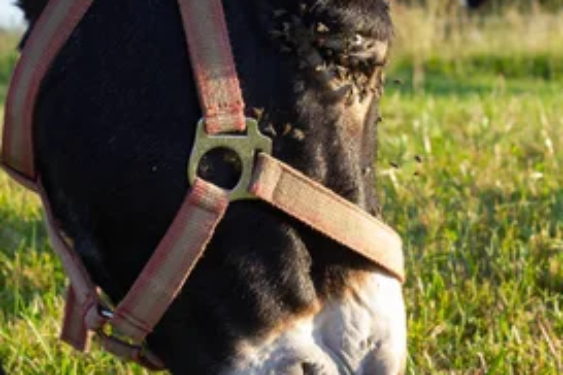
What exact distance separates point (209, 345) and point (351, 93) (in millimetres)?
459

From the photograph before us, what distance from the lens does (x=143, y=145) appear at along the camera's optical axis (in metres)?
1.61

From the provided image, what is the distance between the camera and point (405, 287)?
2599 millimetres

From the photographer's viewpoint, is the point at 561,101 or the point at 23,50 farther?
the point at 561,101

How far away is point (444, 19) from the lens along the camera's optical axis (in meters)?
12.6

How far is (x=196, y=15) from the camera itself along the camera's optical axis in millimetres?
1570

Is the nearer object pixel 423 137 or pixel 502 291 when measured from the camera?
pixel 502 291

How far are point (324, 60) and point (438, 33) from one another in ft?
36.1

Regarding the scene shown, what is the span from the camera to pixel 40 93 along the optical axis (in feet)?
5.45

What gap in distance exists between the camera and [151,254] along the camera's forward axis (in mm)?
1628

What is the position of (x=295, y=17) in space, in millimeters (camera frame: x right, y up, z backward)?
(23, 266, -1606)

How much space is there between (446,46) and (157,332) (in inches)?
424

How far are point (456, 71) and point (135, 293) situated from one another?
1009 cm

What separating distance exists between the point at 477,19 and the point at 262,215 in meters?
12.2

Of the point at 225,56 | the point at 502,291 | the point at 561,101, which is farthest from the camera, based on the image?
the point at 561,101

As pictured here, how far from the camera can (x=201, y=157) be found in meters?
1.57

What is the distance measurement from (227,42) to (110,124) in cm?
23

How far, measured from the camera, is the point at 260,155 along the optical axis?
1.58 m

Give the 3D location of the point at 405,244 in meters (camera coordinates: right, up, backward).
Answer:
(0.35, -0.16, -2.96)

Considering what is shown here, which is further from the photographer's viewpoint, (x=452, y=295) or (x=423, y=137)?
(x=423, y=137)

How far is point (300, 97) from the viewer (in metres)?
1.62

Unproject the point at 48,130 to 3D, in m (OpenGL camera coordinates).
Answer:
(-0.37, 0.09, -1.67)

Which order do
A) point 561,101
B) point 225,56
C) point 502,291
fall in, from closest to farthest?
point 225,56 < point 502,291 < point 561,101
